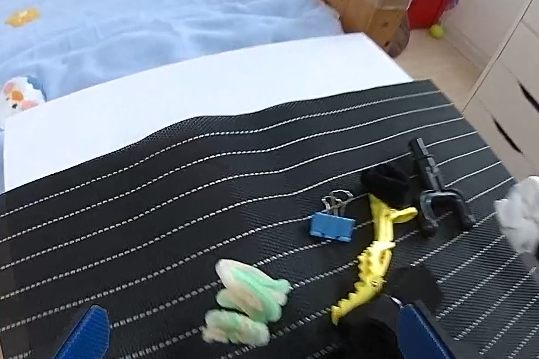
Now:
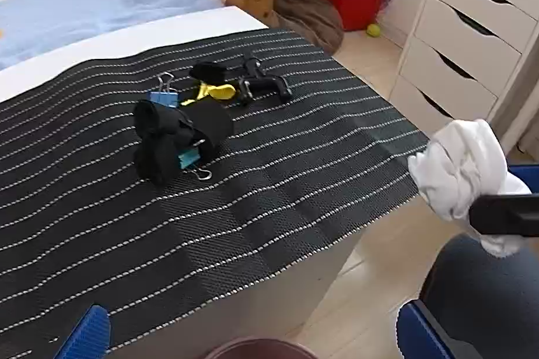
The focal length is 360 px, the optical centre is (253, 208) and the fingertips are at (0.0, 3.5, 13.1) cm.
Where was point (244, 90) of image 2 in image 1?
[426, 214]
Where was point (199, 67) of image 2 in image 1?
[379, 176]
